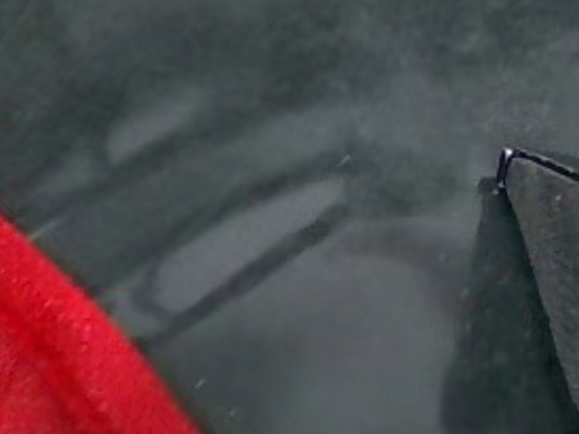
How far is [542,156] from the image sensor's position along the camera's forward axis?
0.331 feet

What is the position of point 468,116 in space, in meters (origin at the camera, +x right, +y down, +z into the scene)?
(0.024, -0.014, 0.117)

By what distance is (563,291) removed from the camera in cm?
9.5

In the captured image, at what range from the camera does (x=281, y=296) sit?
102 millimetres

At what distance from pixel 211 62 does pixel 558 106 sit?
4.8 centimetres

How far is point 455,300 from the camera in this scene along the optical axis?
0.106 metres

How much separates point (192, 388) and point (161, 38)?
4.8 centimetres

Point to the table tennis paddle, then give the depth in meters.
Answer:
[361,32], 0.119 meters

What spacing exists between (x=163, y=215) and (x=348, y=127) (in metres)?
0.028

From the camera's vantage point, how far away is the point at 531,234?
10.3cm

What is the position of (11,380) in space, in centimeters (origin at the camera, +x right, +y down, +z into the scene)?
(-3.0, 1.8, 9.0)

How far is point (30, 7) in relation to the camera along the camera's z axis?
109 mm

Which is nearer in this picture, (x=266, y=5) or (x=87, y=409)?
(x=87, y=409)

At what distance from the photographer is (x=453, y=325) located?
0.342ft

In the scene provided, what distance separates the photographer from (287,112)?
11.2 centimetres

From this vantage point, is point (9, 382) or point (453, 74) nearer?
point (9, 382)

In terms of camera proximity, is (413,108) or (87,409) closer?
(87,409)

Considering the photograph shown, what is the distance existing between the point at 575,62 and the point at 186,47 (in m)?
0.055
